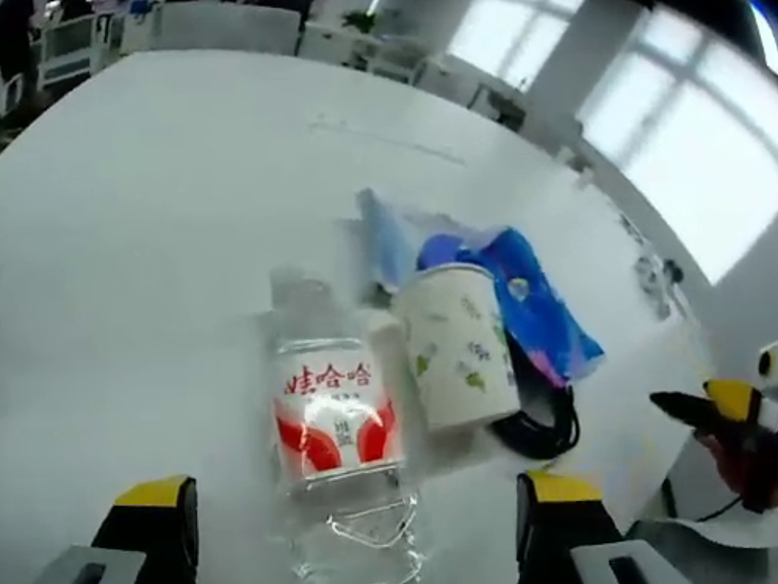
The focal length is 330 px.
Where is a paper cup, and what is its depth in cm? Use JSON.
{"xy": [448, 313], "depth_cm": 16.5}
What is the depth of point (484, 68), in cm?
249.6
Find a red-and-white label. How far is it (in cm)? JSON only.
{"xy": [334, 406], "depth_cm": 11.9}
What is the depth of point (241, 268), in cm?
21.4
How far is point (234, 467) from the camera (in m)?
0.146
